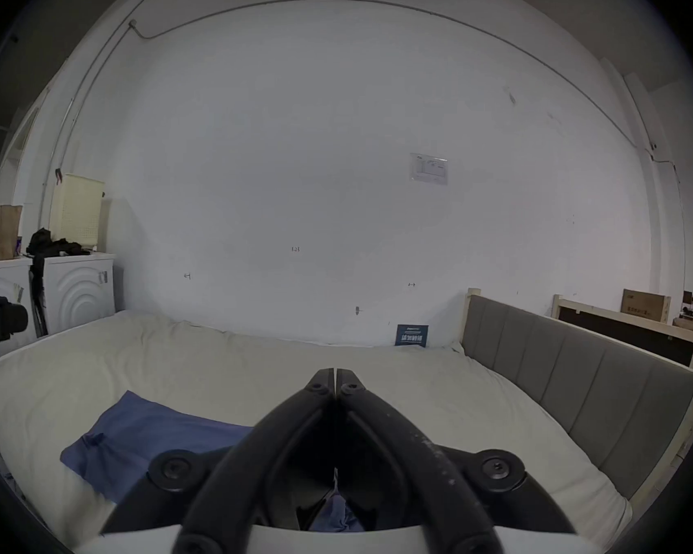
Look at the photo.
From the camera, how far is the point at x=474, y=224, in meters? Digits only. 1.172
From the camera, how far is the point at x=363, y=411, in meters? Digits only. 0.073
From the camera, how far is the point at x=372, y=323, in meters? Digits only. 1.192
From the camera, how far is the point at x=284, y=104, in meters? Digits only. 1.061
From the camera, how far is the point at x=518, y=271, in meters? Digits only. 1.206
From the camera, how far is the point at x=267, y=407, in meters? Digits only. 0.563
